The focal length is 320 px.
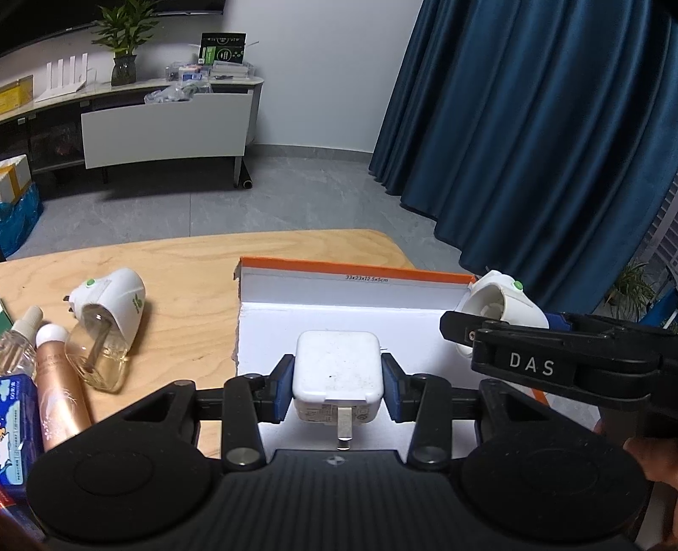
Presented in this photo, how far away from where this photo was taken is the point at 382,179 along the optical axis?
1.526m

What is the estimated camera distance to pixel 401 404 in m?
0.099

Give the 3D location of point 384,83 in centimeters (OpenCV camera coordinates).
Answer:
(23.4, -106.2, 135.8)

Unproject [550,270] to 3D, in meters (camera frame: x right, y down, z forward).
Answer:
(0.688, -0.067, 0.866)

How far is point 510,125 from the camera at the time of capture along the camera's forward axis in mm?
876

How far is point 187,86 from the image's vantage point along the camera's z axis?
2.623 feet

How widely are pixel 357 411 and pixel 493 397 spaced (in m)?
0.058

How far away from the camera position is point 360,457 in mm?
60

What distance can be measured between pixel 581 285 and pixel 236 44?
1.501m

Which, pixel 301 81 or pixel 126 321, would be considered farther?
pixel 301 81

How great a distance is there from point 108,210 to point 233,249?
96.9 centimetres

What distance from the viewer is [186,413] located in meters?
0.077

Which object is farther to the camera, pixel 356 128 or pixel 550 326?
pixel 356 128

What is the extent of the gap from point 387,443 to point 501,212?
99.6cm

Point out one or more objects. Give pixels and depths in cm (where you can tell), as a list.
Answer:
- blue pack (13,432)
- clear bottle (108,326)
- pink tube (59,386)
- white square charger (337,371): 12.7 cm
- wooden table (182,263): 28.6 cm
- dropper bottle (17,343)

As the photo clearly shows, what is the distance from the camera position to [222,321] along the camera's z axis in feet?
0.817

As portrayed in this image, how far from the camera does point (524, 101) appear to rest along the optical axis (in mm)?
796

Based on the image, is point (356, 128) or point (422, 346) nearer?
point (422, 346)
